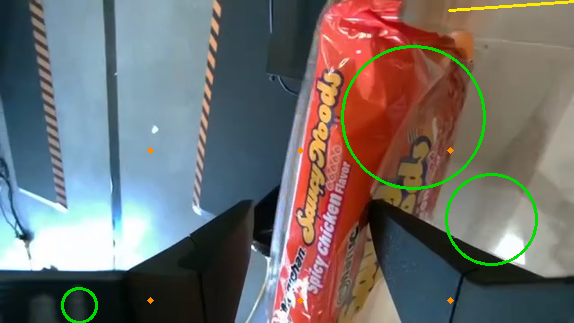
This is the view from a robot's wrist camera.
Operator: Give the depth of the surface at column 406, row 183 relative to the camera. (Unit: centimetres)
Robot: Its depth is about 11.5 centimetres.
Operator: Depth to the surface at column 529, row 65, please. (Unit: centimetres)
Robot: Approximately 14.9 centimetres.
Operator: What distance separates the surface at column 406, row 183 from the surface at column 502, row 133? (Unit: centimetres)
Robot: I get 9.0 centimetres.
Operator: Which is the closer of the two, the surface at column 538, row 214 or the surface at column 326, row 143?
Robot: The surface at column 326, row 143 sits closer.
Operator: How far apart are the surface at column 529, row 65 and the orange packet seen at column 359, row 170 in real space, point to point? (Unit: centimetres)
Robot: It's about 12.6 centimetres.
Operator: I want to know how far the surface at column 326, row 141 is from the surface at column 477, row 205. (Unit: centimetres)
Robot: I get 13.2 centimetres.
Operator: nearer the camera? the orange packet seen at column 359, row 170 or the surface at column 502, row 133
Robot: The orange packet seen at column 359, row 170 is the nearer one.
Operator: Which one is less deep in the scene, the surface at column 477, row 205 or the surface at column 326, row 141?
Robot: The surface at column 326, row 141 is closest.
